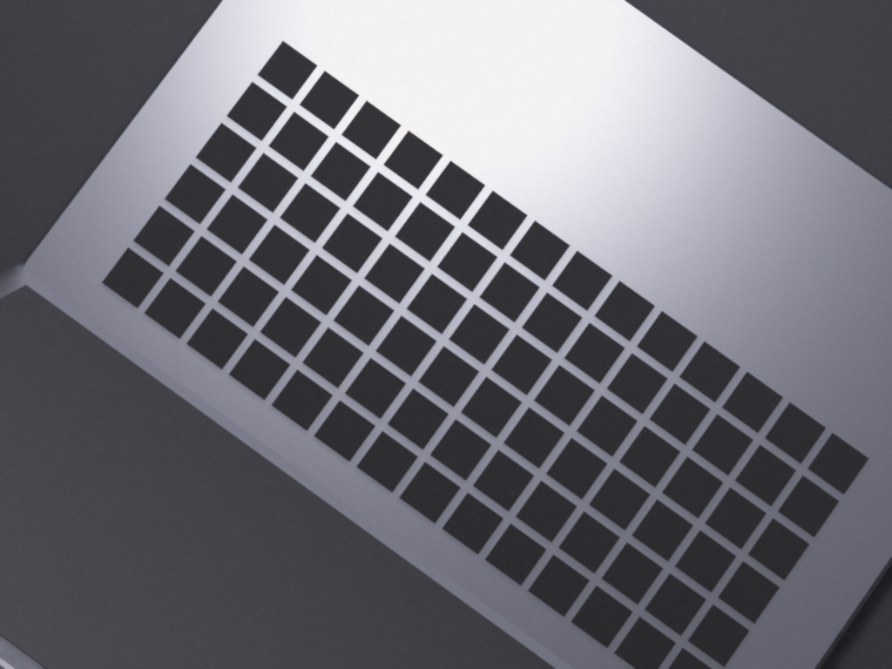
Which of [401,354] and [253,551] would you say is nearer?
[253,551]

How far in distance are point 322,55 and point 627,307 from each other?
146mm

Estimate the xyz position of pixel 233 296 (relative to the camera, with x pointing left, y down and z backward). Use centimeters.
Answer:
(7.7, -1.4, -68.8)

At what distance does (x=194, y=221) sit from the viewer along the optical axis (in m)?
0.69

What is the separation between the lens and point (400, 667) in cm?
61.1

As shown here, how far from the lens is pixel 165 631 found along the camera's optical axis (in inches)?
21.80

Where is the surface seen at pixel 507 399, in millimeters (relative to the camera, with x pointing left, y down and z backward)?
(-22, 23, -687)

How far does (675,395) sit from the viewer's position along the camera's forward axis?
2.258ft

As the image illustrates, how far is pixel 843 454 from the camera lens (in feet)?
2.26

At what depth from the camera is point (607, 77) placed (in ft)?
2.30

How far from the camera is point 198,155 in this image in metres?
0.69

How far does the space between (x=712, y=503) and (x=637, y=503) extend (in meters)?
0.03

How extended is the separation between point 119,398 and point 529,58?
19.5 centimetres

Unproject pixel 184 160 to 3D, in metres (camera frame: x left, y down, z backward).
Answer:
(0.096, -0.064, -0.694)

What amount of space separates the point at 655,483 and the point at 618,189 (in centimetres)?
10.9

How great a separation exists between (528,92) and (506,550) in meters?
0.17

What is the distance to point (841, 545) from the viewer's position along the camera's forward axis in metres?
0.69

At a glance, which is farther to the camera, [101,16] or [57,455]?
[101,16]

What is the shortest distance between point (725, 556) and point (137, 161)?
25.7 cm

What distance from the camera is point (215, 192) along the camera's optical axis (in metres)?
0.69
